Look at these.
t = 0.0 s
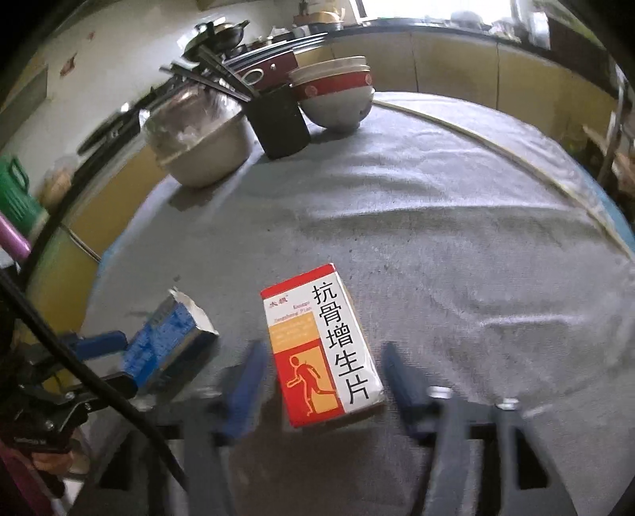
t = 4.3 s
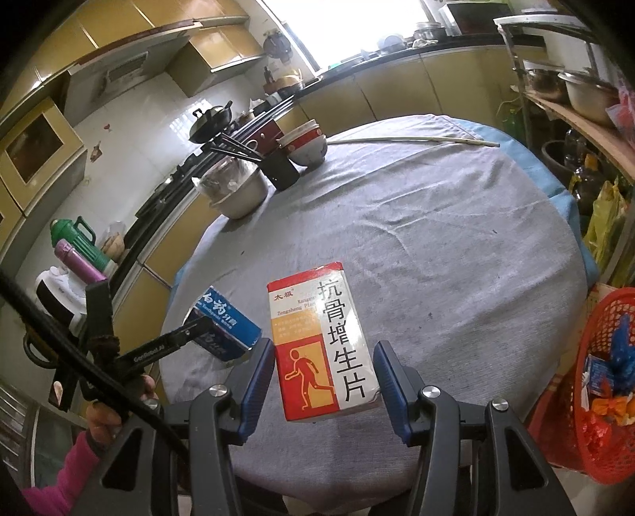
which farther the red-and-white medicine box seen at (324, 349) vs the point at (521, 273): the point at (521, 273)
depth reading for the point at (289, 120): 1254 mm
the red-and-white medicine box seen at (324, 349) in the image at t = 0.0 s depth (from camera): 115 mm
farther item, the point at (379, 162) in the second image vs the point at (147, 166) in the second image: the point at (147, 166) in the second image
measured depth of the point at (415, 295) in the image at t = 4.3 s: 241 mm
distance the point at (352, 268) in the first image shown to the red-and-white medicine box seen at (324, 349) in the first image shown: 92 mm
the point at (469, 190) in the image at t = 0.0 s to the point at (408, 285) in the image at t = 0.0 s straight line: 132 mm
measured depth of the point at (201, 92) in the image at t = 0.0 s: 231 mm
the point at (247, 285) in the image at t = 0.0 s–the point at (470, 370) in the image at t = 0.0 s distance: 190 mm
